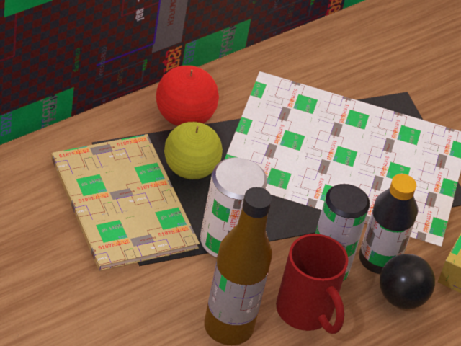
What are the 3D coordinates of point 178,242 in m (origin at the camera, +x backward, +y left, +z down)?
(-1.959, 0.064, 0.085)

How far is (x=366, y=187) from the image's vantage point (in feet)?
6.82

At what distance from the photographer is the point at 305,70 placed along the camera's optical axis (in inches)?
87.04

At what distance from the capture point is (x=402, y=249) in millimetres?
1959

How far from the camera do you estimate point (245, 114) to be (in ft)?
7.01

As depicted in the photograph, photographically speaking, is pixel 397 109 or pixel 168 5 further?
pixel 168 5

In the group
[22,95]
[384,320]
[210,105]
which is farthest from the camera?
[22,95]

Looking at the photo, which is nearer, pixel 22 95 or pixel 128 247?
pixel 128 247

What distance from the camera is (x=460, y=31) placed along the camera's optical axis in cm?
230.9

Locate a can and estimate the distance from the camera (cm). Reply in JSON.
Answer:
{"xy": [227, 199], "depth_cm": 188.0}

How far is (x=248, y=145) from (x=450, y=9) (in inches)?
17.00

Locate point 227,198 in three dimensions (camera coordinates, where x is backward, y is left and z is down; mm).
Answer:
(-1879, 3, 30)

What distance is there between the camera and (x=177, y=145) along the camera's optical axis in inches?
78.83

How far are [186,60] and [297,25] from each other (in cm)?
23.6

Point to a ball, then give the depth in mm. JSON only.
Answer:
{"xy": [407, 281], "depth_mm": 1907}

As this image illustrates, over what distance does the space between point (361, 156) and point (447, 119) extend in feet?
0.50

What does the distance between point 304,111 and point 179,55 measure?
0.51 m

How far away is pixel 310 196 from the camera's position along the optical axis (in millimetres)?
2053

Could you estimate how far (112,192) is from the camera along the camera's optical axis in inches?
78.67
